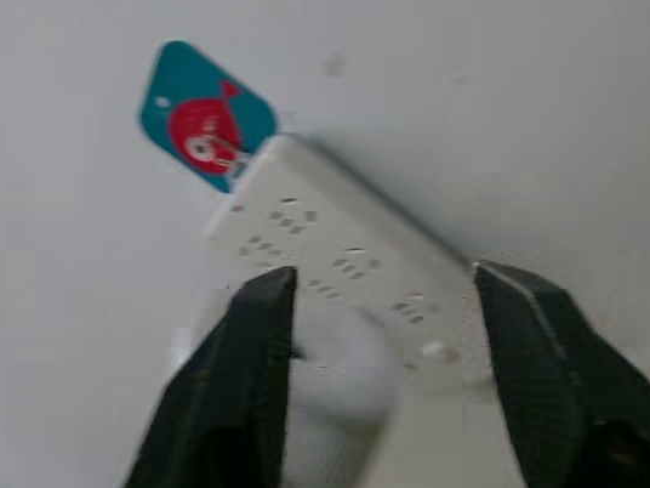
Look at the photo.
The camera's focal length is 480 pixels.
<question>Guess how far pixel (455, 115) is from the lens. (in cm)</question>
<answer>21.5 centimeters</answer>
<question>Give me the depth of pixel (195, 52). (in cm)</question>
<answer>22.6 centimeters</answer>
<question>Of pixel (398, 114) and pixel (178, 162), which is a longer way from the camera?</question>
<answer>pixel (178, 162)</answer>
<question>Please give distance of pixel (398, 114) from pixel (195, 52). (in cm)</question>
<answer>10.1 centimeters</answer>
